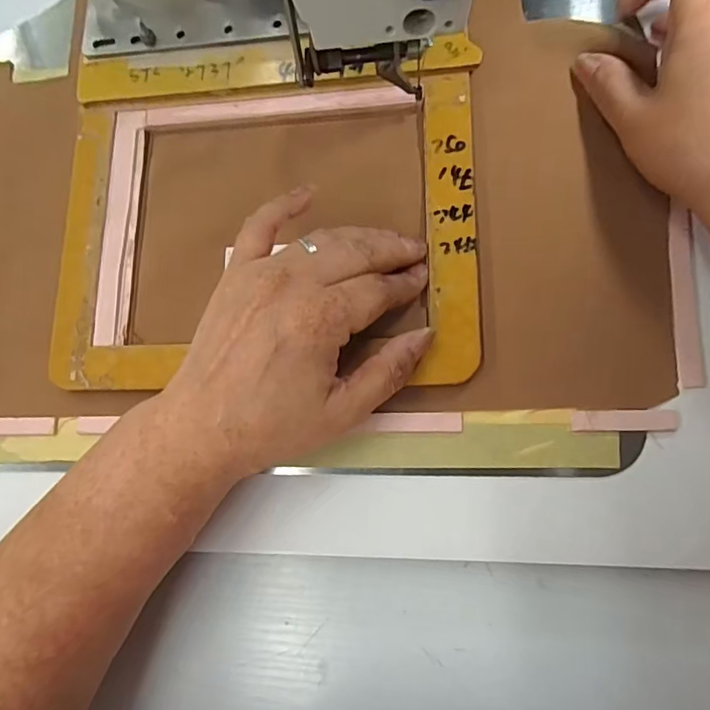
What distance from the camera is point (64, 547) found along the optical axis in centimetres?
20.3

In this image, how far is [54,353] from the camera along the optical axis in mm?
291

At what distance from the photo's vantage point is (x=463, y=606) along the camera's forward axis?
0.257m

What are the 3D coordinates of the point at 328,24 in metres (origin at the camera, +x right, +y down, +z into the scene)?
(-0.011, -0.133, 0.214)

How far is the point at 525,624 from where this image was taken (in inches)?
9.92

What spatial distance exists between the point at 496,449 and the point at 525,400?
2.9cm

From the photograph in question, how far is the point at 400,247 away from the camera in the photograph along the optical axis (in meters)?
0.259

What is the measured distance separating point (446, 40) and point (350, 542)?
28.1cm

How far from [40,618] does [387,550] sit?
15.8 cm

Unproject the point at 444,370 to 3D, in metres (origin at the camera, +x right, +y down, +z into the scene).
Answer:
(0.045, 0.008, 0.259)

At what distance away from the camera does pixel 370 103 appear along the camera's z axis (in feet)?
1.003

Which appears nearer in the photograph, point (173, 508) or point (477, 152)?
point (173, 508)

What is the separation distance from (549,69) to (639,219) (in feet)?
0.324

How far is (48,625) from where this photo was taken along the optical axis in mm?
198

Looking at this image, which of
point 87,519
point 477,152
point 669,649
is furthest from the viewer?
point 477,152

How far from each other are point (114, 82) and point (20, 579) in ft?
0.936

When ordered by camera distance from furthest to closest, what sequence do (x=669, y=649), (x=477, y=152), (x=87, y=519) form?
(x=477, y=152) → (x=669, y=649) → (x=87, y=519)

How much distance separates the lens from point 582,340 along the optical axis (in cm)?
26.2

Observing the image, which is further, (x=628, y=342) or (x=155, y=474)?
(x=628, y=342)

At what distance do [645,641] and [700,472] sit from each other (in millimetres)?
87

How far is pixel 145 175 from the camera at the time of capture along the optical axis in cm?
31.5

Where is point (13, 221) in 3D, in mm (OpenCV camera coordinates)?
(-220, -86, 335)
